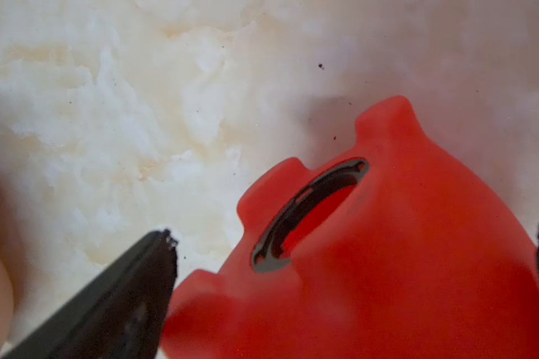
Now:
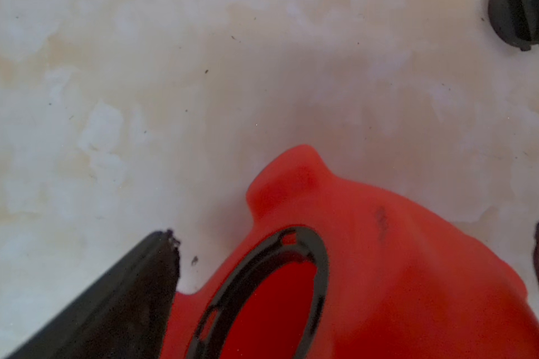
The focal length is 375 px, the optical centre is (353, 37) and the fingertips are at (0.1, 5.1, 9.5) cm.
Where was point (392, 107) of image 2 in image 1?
[527, 157]
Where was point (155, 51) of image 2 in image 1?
[292, 124]
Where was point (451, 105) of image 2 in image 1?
out of view
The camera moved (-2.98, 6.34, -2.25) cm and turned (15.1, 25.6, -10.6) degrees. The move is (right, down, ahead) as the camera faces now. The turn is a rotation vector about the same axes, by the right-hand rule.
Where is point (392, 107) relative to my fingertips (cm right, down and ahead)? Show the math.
In image 1: (527, 157)
Lens distortion: small
With the camera's turn undone = (527, 157) rotated by (-15.1, -25.6, 10.6) degrees = (324, 280)
Shift in y = 280 − 107 = 173 px
Pixels from centre = 280 − 37 = 243 px
Depth = (focal length × move down − pixels from centre × move ahead) / shift = (375 × 6.34 − 243 × (-2.25)) / 173 = (2377.5 − (-546.75)) / 173 = 2924.25 / 173 = 16.9 cm
Right of the camera ≈ 1.8 cm
Down from the camera ≈ 3.0 cm
From the fingertips = (right, down, depth) − fingertips = (1.8, 3.0, 16.9) − (0.1, 5.1, 9.5) = (1.7, -2.1, 7.4) cm
Is that point where the fingertips would close? no
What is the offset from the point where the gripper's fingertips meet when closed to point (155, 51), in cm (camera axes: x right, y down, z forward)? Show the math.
In image 1: (292, 124)
Lens distortion: small
With the camera's turn undone = (292, 124) rotated by (-15.1, -25.6, 10.6) degrees = (37, 237)
Shift in y = 237 − 51 = 186 px
Pixels from centre = 237 − 37 = 200 px
Depth = (focal length × move down − pixels from centre × move ahead) / shift = (375 × 6.34 − 200 × (-2.25)) / 186 = (2377.5 − (-450)) / 186 = 2827.5 / 186 = 15.2 cm
Right of the camera = (x − centre x) × depth / focal length = (155 − 353) × 15.2 / 375 = -8.0 cm
Down from the camera = (y − centre y) × depth / focal length = (51 − 37) × 15.2 / 375 = 0.6 cm
From the fingertips = (right, down, depth) − fingertips = (-8.0, 0.6, 15.2) − (0.1, 5.1, 9.5) = (-8.1, -4.5, 5.7) cm
Is that point where the fingertips would close? no
